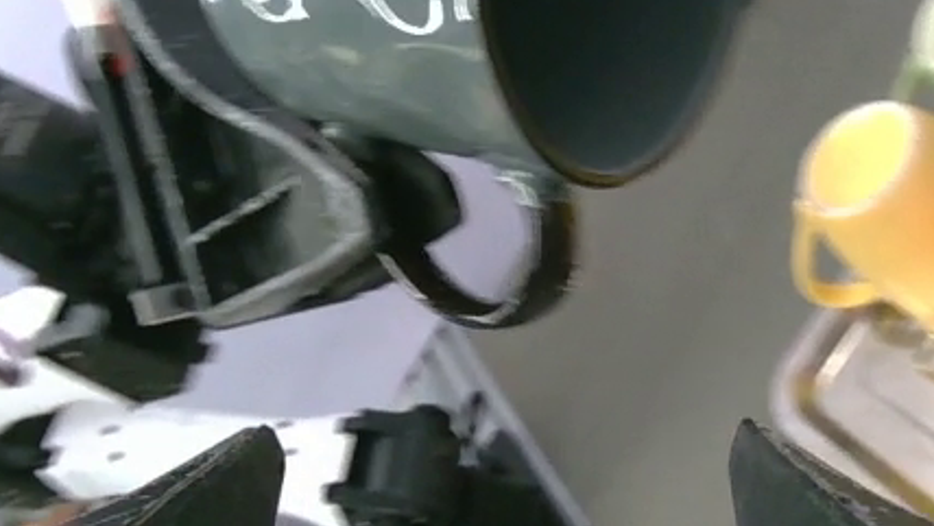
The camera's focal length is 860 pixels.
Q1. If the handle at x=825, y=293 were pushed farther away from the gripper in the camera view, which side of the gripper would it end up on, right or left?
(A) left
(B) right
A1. B

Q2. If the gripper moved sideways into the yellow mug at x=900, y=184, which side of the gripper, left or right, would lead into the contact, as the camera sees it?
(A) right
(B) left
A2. A

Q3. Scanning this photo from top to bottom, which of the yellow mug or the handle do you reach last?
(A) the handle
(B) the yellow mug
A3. A

